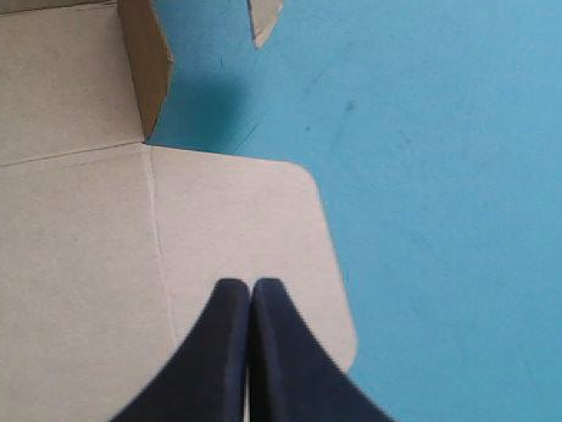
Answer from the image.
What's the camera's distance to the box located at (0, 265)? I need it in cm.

32.4

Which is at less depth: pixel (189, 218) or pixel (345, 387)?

pixel (345, 387)

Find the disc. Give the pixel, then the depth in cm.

not found

